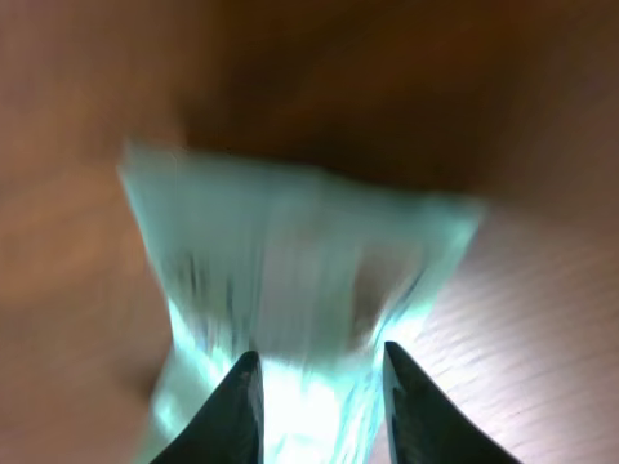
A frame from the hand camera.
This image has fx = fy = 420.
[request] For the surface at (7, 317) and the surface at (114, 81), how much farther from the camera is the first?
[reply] 1.2 in
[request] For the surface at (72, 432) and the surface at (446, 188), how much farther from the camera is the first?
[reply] 1.8 in
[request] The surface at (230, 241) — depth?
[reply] 4.7 in
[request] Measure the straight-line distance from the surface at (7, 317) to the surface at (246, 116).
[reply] 4.4 in
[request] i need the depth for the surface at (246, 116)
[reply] 4.4 in
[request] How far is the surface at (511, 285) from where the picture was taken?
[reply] 4.5 in
